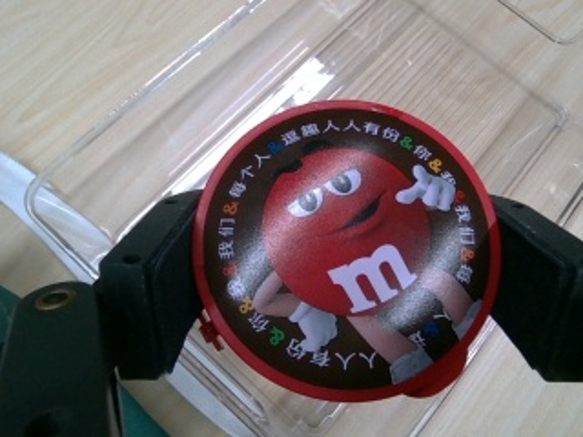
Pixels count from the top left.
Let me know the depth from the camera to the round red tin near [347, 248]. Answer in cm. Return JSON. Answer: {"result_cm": 7.7}
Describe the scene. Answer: Two black gripper fingers are on either side of a candy container with a cartoon character and Chinese text on its lid. Behind it is a clear plastic tray or box on a light wood-look surface. Something dark green shows at the lower left.
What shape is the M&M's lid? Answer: The lid is round.
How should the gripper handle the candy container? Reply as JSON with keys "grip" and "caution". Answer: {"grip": "hold it by opposite sides of its rim", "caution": "squeeze gently so the lid doesn't pop open or crack"}
